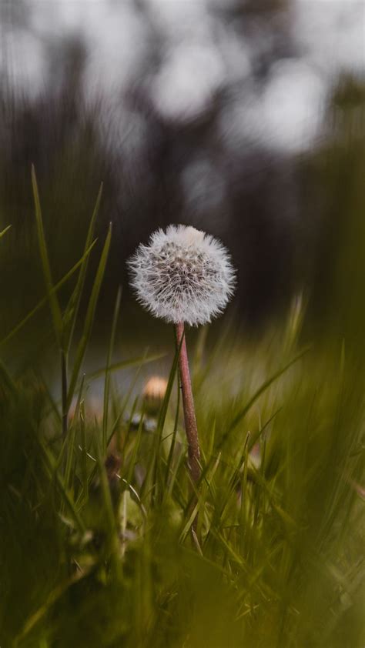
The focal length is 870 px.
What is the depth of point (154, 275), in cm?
50.9
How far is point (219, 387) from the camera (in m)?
0.608
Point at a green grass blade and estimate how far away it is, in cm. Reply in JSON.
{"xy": [88, 318], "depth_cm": 32.3}
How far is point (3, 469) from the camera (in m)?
0.267
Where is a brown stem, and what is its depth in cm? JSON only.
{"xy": [189, 406], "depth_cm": 41.6}
